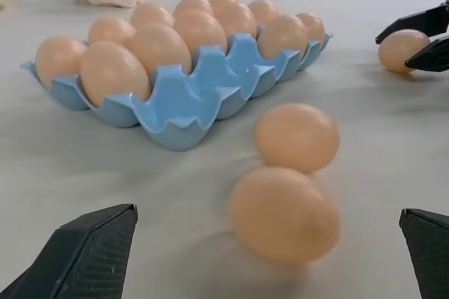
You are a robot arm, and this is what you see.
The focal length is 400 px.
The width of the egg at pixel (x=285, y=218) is 4.6 centimeters.
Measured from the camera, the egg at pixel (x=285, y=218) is 15.4 centimeters away.
